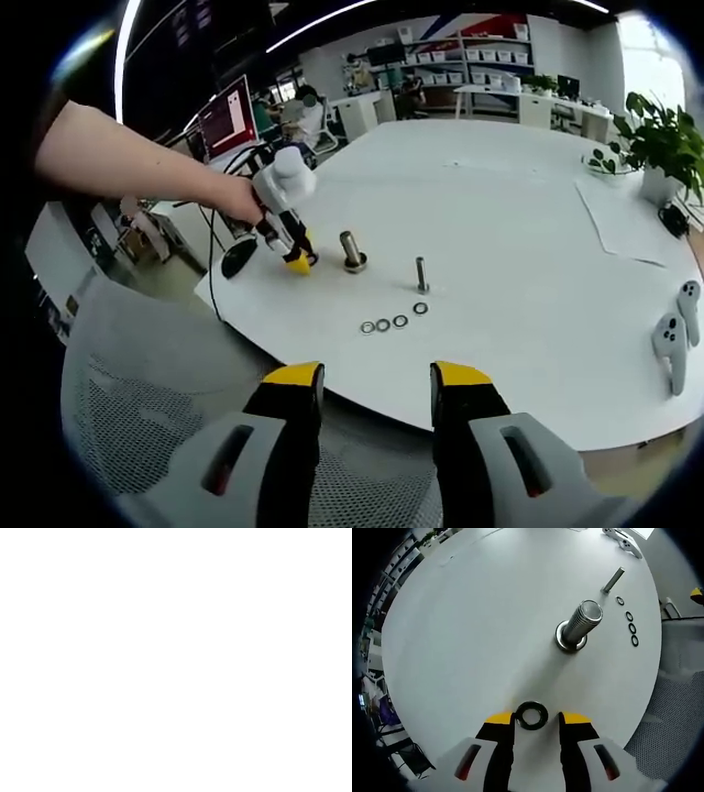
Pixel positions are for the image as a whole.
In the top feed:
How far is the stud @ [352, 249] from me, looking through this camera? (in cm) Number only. 34.6
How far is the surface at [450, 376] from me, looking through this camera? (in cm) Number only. 8.8
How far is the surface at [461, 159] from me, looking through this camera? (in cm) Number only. 58.3
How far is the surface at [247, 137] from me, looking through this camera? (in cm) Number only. 59.1
